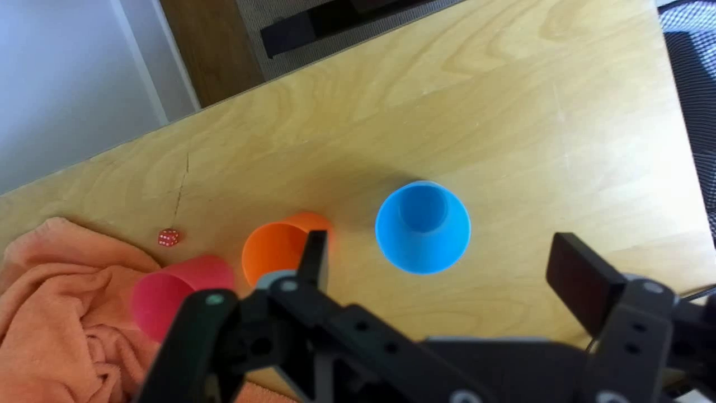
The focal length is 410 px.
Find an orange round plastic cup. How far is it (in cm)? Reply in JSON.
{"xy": [268, 249], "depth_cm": 39.5}
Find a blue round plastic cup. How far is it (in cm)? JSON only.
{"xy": [423, 245], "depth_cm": 38.4}
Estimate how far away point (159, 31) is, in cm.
119.5
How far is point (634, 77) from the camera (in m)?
0.36
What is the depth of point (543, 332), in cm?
42.1
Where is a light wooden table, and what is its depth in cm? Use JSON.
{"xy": [531, 112], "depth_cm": 37.6}
